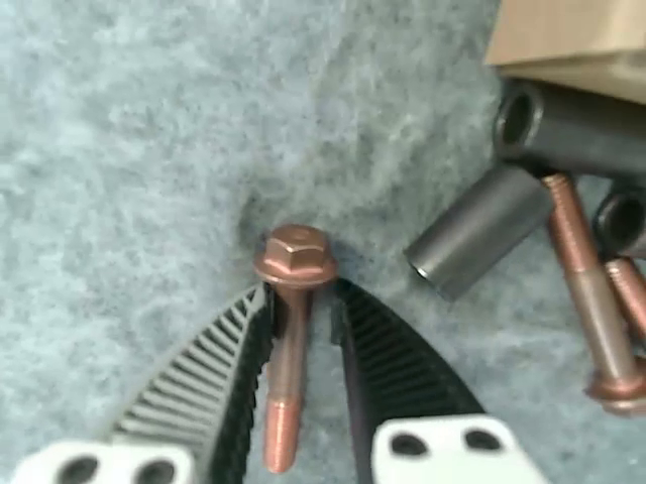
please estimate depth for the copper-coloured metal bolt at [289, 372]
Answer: About 119 millimetres.
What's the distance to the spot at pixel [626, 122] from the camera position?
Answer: About 98 millimetres.
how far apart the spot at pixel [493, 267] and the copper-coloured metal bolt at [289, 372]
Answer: About 60 millimetres.
